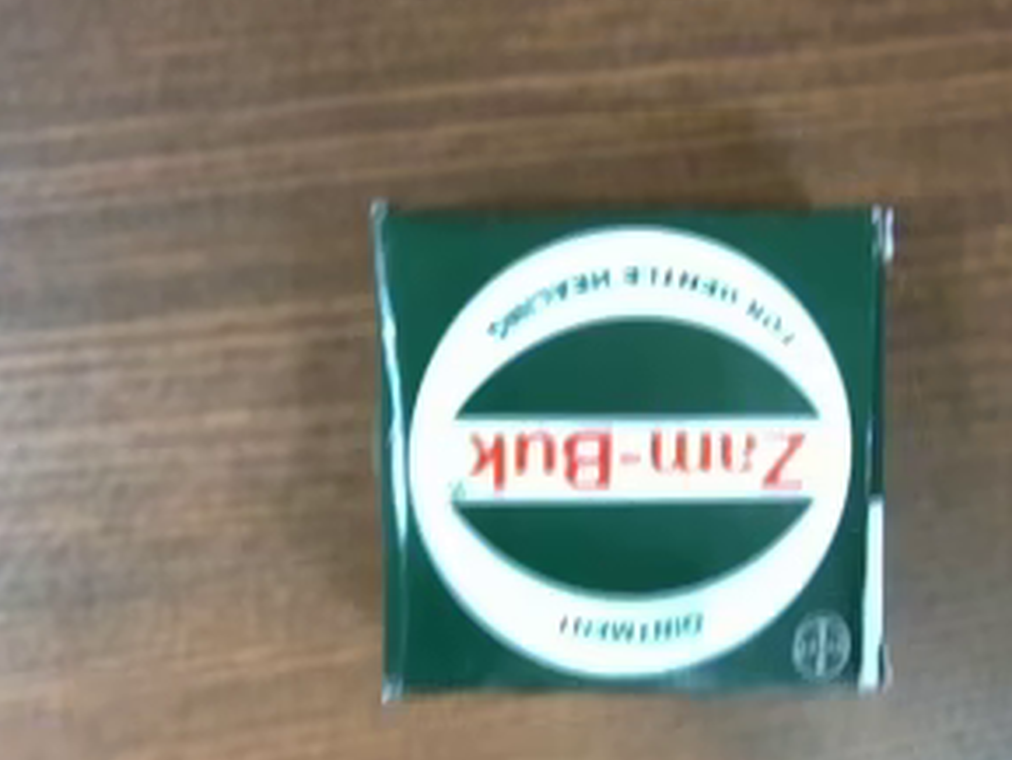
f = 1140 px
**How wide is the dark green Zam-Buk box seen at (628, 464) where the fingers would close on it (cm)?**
6 centimetres

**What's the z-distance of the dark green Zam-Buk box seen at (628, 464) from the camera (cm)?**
14 centimetres

